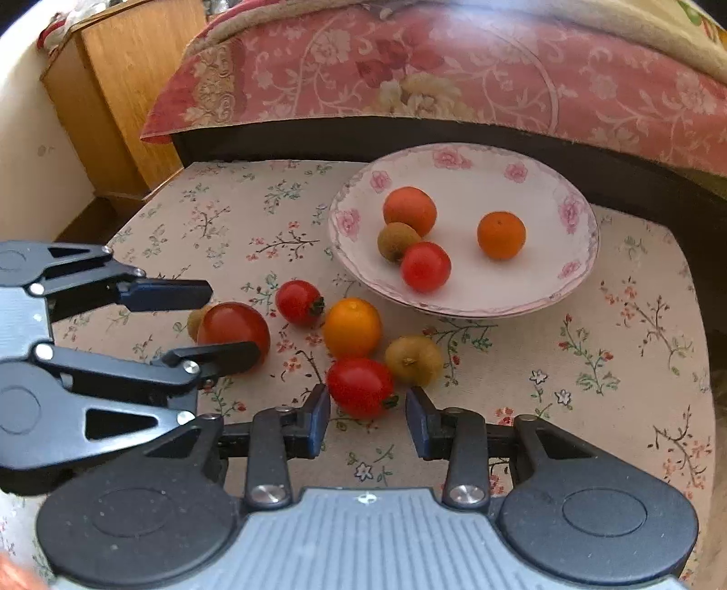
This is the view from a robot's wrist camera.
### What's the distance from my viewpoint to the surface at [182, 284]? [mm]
163 mm.

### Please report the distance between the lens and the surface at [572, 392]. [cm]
15.4 cm.

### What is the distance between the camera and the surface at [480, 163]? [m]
0.253 m.

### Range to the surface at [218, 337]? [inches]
6.8 in.

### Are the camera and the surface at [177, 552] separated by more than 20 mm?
Yes.

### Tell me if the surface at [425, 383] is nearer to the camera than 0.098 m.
No.

